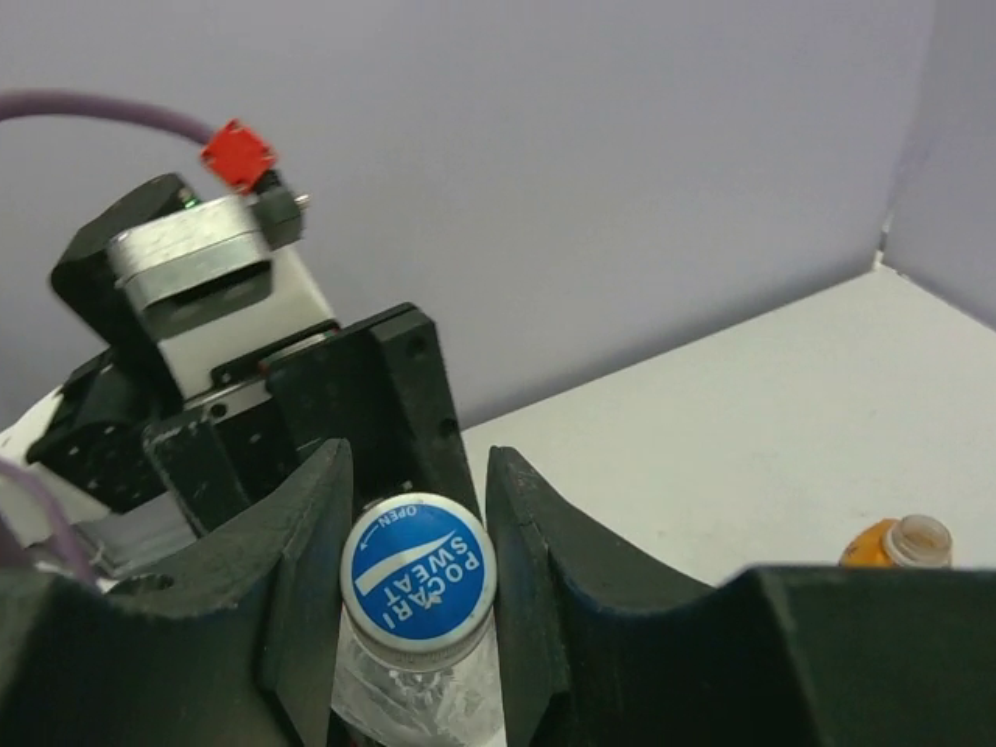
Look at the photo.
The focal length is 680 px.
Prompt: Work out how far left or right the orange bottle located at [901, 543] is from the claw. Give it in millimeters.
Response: Right by 275 mm.

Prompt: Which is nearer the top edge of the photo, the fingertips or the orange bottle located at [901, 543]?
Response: The fingertips.

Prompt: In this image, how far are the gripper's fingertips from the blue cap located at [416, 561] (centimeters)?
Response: About 3.1 cm.

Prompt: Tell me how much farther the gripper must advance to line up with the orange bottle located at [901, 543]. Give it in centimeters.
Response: About 9.0 cm.

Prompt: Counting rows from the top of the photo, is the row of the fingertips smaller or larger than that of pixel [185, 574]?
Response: Smaller.

